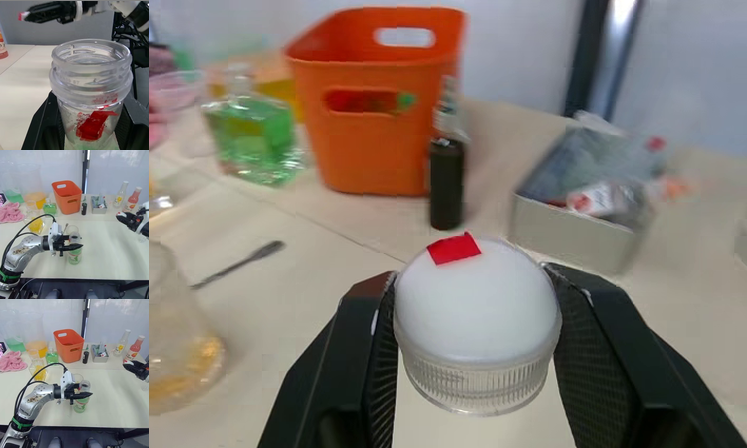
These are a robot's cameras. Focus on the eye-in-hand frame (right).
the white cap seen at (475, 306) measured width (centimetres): 3.3
